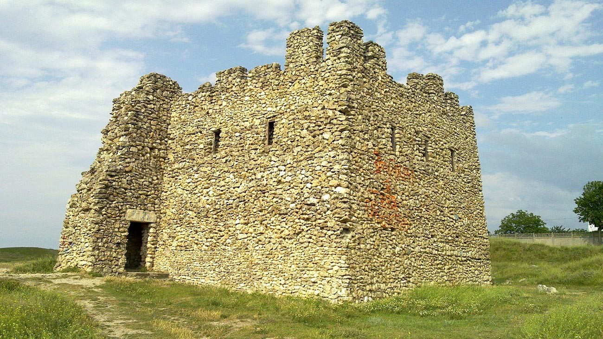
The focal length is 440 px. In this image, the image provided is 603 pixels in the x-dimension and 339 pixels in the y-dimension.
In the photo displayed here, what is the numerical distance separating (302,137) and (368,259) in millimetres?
4158

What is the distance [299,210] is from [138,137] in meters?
8.11

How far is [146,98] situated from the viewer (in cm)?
1795

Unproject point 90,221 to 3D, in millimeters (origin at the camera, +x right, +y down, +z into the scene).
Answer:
(-7680, 1905, 16109)

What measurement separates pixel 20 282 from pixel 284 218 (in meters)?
7.74

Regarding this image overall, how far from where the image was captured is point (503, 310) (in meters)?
11.4

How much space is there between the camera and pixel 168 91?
1867cm

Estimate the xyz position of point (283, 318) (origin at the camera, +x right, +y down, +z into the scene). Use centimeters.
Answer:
(-41, 343, 1018)

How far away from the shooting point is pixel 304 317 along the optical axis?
1004cm

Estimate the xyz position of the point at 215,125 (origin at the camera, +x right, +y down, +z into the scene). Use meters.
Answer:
(-3.20, -1.63, 16.59)

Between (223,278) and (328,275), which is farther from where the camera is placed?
(223,278)

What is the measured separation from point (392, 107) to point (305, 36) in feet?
12.0

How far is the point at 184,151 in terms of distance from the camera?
57.3 feet

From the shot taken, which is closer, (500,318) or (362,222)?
(500,318)

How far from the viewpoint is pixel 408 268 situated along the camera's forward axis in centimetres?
1384

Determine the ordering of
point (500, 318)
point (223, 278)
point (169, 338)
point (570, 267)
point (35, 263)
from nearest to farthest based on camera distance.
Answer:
point (169, 338) → point (500, 318) → point (223, 278) → point (35, 263) → point (570, 267)

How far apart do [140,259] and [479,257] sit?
1348 cm

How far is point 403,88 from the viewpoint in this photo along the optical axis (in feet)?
50.8

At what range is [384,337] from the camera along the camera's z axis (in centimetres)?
847

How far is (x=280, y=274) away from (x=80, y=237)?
807 centimetres

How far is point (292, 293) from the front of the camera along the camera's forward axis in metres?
12.8

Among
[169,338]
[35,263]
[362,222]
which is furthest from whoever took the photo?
[35,263]

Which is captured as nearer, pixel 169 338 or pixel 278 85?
pixel 169 338
